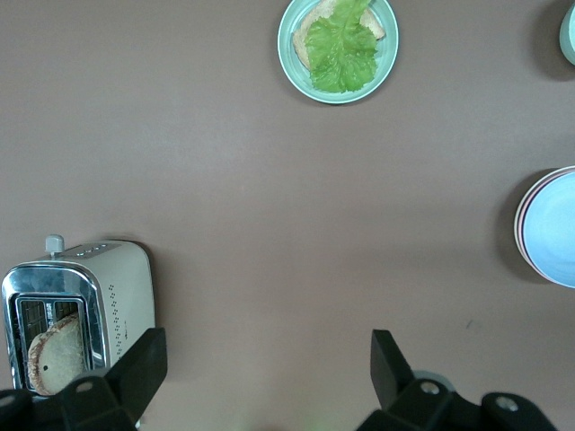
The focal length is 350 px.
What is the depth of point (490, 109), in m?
0.59
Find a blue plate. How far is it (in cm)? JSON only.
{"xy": [552, 229], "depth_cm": 60.1}
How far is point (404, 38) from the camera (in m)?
0.58
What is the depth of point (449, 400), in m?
0.10
